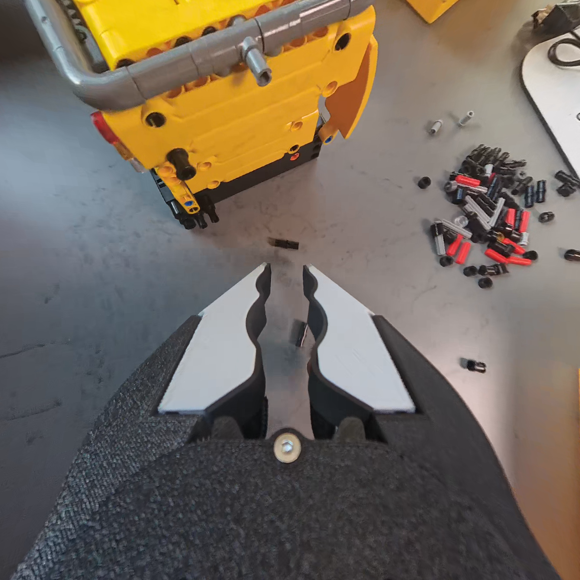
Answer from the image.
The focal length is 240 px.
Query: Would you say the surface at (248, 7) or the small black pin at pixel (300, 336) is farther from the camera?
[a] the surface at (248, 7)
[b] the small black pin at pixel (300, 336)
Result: b
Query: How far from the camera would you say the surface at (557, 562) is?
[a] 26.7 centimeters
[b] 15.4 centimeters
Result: b
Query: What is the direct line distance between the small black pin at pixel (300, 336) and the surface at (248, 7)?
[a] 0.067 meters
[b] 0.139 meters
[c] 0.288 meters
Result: b
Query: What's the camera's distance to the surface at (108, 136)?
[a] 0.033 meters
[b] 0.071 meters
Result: b
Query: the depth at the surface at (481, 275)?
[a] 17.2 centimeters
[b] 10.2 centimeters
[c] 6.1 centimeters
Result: a
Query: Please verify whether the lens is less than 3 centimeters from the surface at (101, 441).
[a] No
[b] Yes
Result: a
